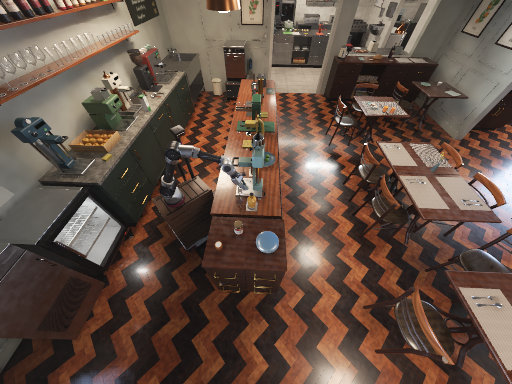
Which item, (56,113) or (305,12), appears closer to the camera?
(56,113)

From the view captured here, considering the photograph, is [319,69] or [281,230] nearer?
[281,230]

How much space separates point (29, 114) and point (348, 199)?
384.5 centimetres

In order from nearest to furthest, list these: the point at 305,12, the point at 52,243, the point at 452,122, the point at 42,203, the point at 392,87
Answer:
1. the point at 52,243
2. the point at 42,203
3. the point at 452,122
4. the point at 392,87
5. the point at 305,12

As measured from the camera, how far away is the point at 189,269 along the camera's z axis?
2.19m

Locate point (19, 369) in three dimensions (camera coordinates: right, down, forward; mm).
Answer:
(-2093, 1571, 1646)

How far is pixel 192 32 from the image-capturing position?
426.7 centimetres

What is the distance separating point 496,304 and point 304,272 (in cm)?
143.4

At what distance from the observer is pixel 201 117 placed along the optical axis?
14.296ft

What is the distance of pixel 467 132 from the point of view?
3.74 meters

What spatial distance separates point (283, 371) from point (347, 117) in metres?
3.84

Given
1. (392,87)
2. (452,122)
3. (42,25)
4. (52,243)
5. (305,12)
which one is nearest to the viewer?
(52,243)

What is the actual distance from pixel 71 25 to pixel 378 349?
467.1 centimetres

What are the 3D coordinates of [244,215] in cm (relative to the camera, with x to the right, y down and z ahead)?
(-10.1, 20.6, 163.1)

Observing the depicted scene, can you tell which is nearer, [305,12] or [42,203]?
[42,203]

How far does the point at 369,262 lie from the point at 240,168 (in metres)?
1.92

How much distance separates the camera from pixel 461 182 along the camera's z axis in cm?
206.6

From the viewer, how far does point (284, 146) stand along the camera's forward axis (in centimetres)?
368.4

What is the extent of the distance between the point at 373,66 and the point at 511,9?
79.58 inches

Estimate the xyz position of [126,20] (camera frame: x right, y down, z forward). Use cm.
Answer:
(-206.4, -273.4, 296.4)

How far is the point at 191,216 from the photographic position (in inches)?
74.36

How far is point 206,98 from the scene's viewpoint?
4973 millimetres

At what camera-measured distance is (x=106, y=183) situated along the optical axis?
1953 millimetres
